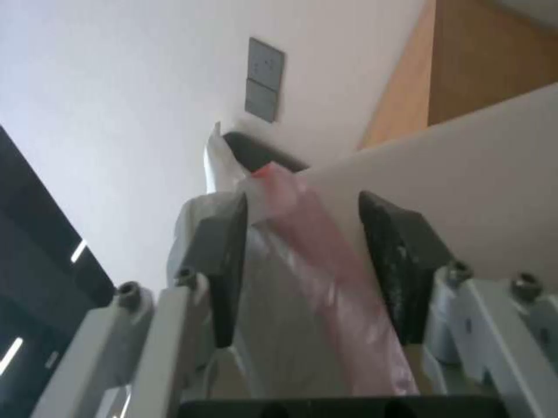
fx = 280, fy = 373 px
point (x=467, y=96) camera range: 36 cm
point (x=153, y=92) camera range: 86 cm
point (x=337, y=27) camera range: 55 cm
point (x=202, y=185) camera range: 110 cm
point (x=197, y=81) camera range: 78 cm
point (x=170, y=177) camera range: 114 cm
